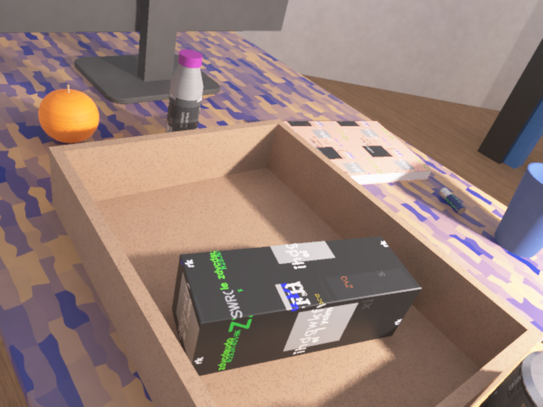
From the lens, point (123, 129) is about 654 millimeters away.
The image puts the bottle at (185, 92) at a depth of 583 millimeters.
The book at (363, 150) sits 738 millimeters from the camera.
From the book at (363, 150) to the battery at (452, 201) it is 160 millimeters.
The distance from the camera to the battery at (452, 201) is 686 millimeters.
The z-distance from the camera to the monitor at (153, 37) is 738 millimeters.
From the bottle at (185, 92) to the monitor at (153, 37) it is 218 millimeters.
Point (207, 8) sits 803 millimeters from the camera.
